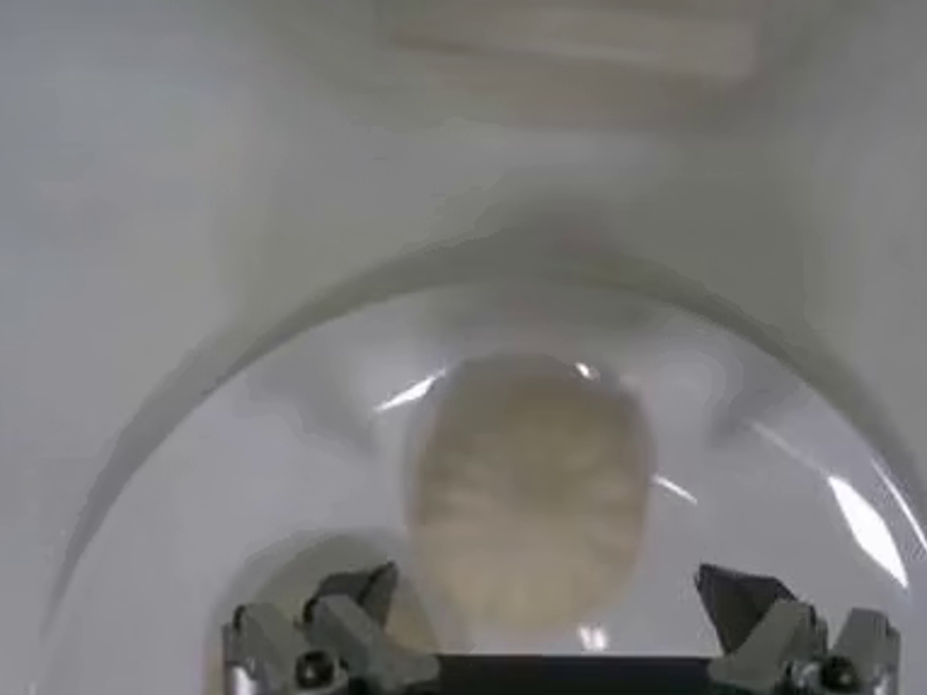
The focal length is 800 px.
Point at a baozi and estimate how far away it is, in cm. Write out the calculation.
Position in the image: (528, 490)
Edge pixels: (508, 631), (553, 359)
Size in the image = sqrt((553 - 508)**2 + (631 - 359)**2) = 276 px
Real size ~ 9.4 cm
Distance = focal length * real size / size in the image = 800 * 9.4 / 276 = 27.2 cm
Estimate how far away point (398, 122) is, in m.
0.28
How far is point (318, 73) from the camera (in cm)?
28.3
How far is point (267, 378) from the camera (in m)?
0.24
